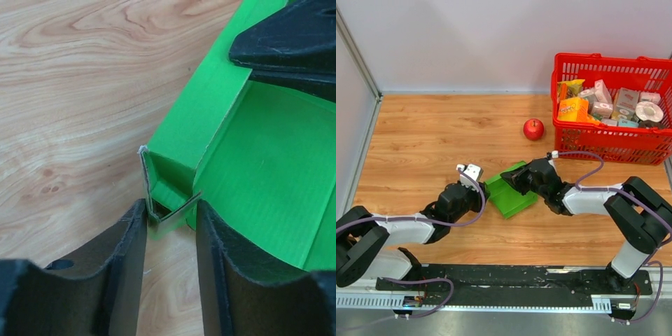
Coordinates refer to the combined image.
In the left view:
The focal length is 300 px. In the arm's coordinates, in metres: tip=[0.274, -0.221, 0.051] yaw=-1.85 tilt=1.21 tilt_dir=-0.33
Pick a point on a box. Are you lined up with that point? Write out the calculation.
Box: at (284, 175)
Going straight down, the gripper lands at: (170, 206)
Offset right in the picture ≈ 0.078 m
Offset up in the picture ≈ 0.030 m
Picture right, in the arm's axes = (cos(yaw), sin(yaw)) = (cos(-1.85), sin(-1.85)) = (-0.276, -0.961)
Picture up, in the arm's axes = (-sin(yaw), cos(yaw)) = (0.961, -0.276)
Move = offset right × picture right + offset up × picture up = 0.078 × (-0.276, -0.961) + 0.030 × (0.961, -0.276) = (0.007, -0.083) m
Goal = tip + move = (0.274, -0.221) + (0.007, -0.083) = (0.281, -0.304) m
Distance to move = √(0.007² + (-0.083)²) = 0.083 m
Lined up (within 0.02 m)? 0.083 ≥ 0.02, so no
